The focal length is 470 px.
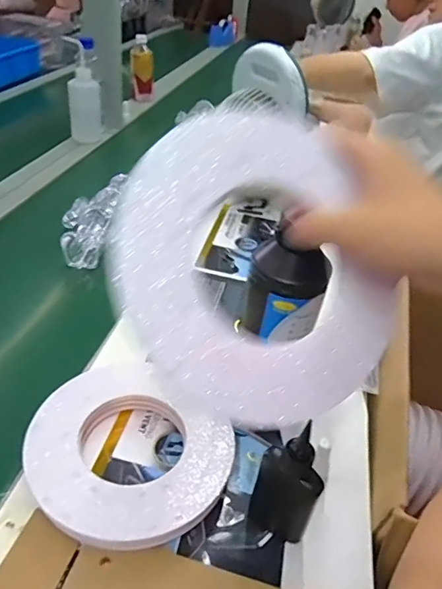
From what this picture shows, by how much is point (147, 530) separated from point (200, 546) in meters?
0.06

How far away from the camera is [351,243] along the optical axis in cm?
31.0

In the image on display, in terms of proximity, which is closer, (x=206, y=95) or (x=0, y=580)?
(x=0, y=580)

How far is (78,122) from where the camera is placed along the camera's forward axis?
1.13m

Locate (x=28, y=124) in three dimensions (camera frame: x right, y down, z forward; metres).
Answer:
(-0.664, -0.584, 1.613)

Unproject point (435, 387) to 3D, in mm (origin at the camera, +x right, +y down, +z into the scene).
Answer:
(366, 160, 802)

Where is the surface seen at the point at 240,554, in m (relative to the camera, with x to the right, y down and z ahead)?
(0.017, 0.229, 0.413)

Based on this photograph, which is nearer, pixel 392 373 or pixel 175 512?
pixel 175 512

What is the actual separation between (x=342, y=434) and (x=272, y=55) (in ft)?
2.14

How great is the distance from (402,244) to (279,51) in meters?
0.65

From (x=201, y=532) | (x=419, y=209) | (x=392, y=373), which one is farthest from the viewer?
(x=392, y=373)

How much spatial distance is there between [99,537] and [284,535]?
168mm

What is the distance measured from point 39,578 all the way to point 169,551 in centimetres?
10.7

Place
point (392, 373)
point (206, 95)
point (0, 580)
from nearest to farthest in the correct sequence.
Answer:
1. point (0, 580)
2. point (392, 373)
3. point (206, 95)

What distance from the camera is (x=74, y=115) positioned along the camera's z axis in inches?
43.99

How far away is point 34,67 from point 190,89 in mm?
558

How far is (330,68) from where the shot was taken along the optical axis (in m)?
1.07

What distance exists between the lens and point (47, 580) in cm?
37.9

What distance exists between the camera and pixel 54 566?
38.8 cm

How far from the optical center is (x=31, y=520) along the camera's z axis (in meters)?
0.42

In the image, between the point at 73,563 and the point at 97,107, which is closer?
the point at 73,563

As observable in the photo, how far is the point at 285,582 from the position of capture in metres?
0.41

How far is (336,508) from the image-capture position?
454mm
